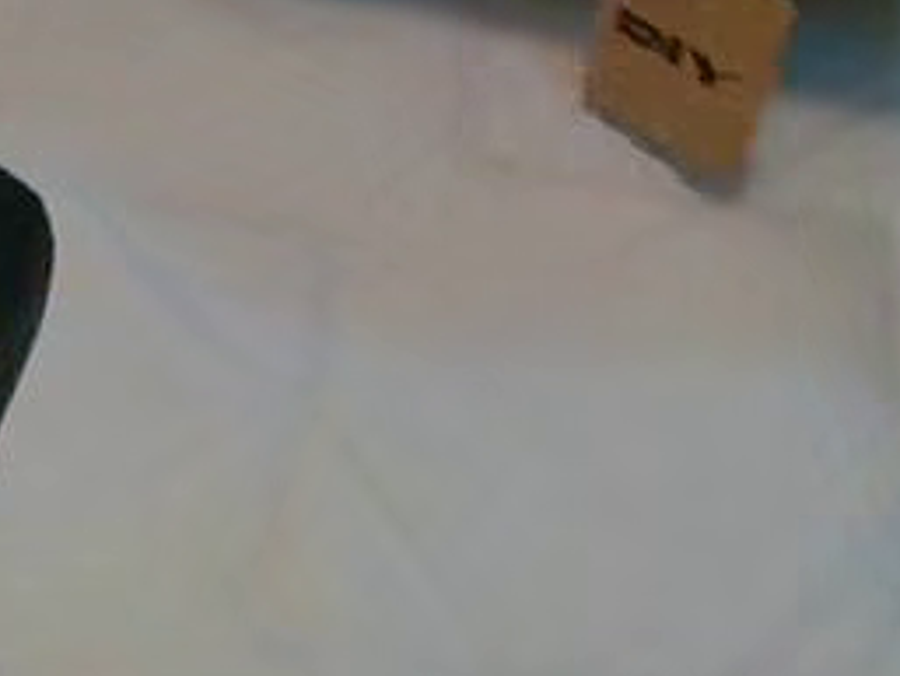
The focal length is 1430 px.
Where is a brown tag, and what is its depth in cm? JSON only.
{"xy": [691, 43], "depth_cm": 28.9}
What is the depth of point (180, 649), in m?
0.242
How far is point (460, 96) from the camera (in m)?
0.318
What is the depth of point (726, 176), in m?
0.299
